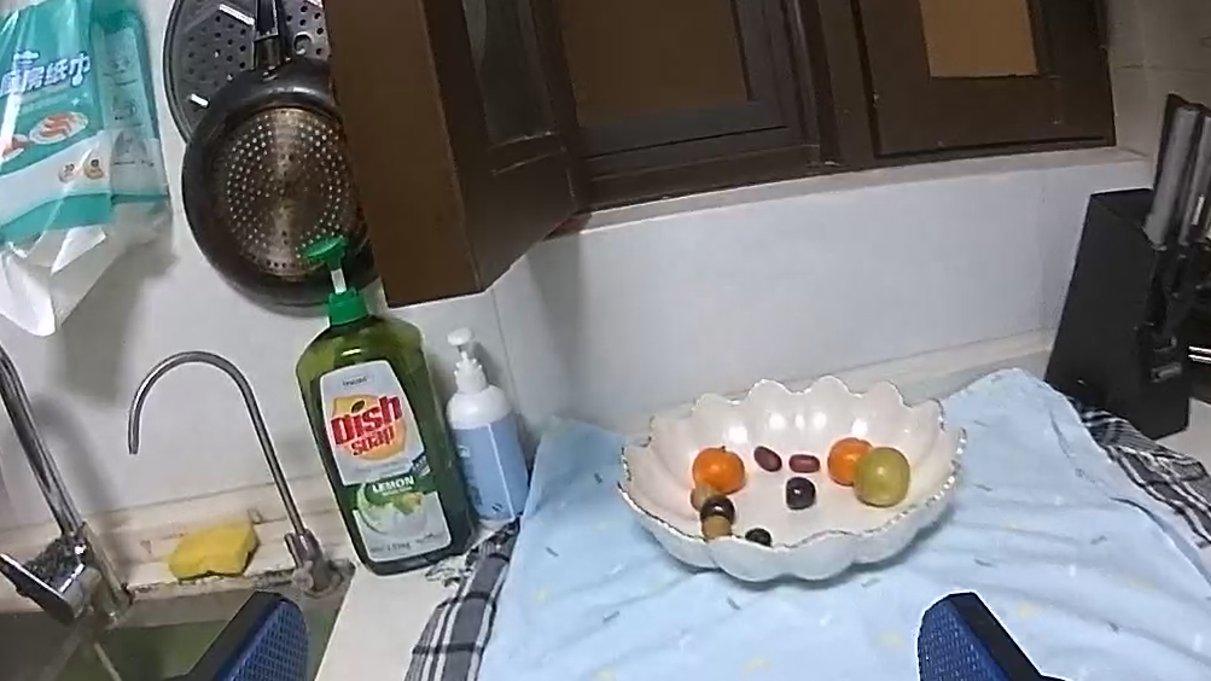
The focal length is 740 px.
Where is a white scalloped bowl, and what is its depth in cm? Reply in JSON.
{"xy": [873, 418], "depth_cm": 65.3}
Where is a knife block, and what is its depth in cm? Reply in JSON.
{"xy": [1121, 331], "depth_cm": 57.5}
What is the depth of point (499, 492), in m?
0.663
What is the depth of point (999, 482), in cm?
57.8
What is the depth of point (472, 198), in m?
0.391
